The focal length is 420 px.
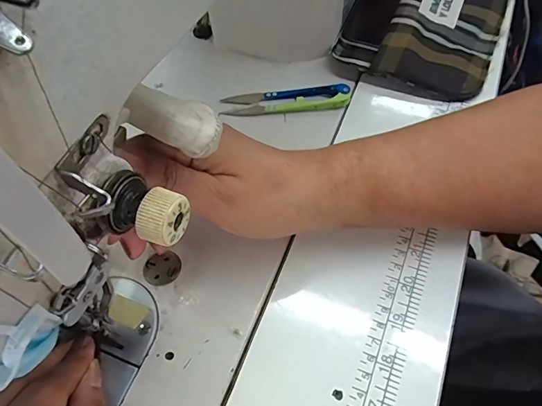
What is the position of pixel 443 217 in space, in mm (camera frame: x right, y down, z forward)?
(101, 8, 248)

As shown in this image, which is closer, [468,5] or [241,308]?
[241,308]

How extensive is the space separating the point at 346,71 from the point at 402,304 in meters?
0.20

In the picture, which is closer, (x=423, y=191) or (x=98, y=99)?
(x=98, y=99)

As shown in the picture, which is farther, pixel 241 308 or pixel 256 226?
pixel 241 308

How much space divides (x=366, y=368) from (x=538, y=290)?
0.66m

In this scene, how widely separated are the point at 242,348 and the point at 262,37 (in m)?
0.25

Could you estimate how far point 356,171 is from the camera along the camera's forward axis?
0.759ft

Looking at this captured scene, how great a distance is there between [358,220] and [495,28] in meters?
0.25

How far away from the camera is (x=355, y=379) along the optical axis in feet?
0.77

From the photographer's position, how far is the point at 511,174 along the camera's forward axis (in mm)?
236

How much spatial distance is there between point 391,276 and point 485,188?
0.07m

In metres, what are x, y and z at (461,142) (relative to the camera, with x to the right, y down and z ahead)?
(0.107, -0.034, 0.239)

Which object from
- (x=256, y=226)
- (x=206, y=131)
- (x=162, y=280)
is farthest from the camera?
(x=162, y=280)

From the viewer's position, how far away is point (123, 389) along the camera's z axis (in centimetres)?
23.9

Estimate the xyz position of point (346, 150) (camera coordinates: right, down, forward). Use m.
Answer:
(0.042, -0.030, 0.239)

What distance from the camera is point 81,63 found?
0.12 m

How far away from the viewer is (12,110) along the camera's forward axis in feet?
0.36

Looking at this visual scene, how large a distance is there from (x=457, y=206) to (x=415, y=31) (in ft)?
0.60

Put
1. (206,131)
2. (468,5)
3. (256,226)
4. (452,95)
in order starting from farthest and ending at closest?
(468,5) > (452,95) > (256,226) > (206,131)

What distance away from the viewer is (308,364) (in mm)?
238

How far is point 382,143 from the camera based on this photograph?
24.7 cm

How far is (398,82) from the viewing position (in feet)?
1.10
